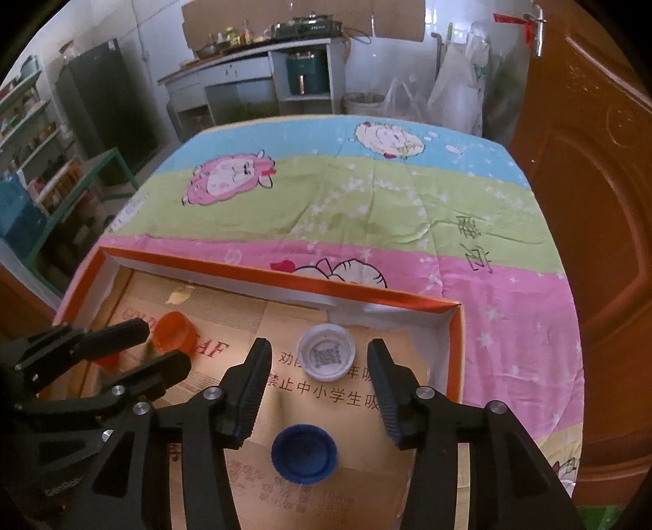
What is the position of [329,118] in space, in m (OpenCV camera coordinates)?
(0.012, -0.242, 0.323)

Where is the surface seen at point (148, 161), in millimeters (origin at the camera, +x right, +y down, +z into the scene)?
(-1713, -1168, 1867)

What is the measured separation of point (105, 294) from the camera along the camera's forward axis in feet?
0.591

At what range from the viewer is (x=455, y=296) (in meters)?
0.151

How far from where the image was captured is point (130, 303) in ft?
0.561

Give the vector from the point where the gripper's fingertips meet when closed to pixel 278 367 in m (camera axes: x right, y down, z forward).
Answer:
(-0.025, 0.013, 0.005)

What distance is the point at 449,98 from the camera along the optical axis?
80.1cm

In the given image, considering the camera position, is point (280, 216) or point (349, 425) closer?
point (349, 425)

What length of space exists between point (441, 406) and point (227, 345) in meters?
0.123

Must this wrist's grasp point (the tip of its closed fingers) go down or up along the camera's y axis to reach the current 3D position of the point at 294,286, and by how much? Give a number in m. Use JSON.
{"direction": "up", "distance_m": 0.032}

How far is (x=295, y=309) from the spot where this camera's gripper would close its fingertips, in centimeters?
3.4

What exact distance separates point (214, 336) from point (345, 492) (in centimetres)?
12.0

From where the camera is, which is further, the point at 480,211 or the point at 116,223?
the point at 116,223

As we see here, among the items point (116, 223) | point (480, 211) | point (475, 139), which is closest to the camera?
point (480, 211)

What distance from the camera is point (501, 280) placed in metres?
0.154

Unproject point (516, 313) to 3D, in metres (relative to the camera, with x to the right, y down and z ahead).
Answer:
(0.139, 0.024, 0.138)

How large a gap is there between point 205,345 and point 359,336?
0.316 feet

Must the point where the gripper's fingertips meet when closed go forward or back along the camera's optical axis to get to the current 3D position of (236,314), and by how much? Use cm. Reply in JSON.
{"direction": "forward", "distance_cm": 2.6}

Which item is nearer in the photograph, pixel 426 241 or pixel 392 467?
pixel 392 467

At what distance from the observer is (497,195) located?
20.6 cm

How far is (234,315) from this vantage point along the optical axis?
0.155 m

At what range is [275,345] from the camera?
141 millimetres

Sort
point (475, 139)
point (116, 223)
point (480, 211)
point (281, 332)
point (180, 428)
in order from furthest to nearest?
point (475, 139) > point (116, 223) > point (480, 211) > point (281, 332) > point (180, 428)

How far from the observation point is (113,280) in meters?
0.189

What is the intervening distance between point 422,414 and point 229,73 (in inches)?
65.84

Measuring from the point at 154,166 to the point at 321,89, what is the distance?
1.645m

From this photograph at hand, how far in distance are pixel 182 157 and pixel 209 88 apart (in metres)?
1.441
